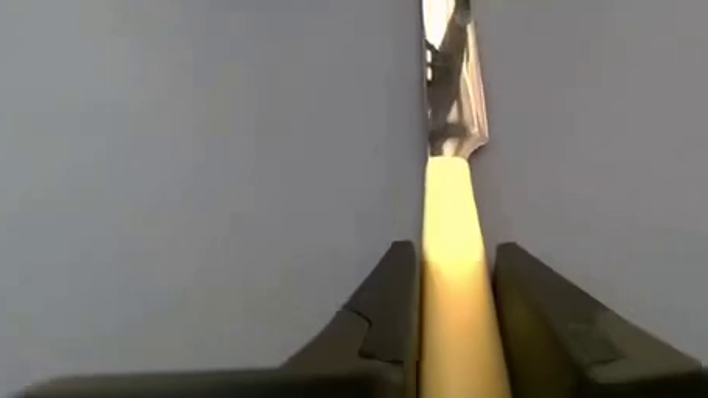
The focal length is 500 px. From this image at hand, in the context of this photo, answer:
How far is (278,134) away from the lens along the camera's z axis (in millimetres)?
98

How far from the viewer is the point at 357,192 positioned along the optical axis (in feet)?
0.295

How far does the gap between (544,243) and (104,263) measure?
7.4 cm

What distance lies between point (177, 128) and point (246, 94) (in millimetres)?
15

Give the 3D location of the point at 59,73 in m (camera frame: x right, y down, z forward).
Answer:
(-0.061, -0.026, 0.111)

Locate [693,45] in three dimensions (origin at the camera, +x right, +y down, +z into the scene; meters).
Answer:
(0.070, -0.032, 0.097)

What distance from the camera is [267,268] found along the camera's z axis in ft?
0.280

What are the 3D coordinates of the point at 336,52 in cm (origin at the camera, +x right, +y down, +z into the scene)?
(-0.3, -3.1, 10.6)

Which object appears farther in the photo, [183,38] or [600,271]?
[183,38]

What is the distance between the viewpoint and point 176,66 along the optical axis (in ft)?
0.356

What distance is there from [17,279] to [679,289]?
0.355ft

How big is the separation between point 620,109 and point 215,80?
8.1cm

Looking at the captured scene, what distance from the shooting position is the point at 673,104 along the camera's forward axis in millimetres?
91

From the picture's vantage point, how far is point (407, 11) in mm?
109

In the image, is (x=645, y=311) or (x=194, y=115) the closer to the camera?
(x=645, y=311)

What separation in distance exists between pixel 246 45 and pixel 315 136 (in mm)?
29

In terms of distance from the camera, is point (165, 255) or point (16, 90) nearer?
point (165, 255)

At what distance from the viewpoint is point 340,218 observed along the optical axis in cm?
8.8

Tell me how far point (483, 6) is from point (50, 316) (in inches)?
3.95

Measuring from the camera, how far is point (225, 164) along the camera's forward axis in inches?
3.77

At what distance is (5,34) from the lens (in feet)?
0.388
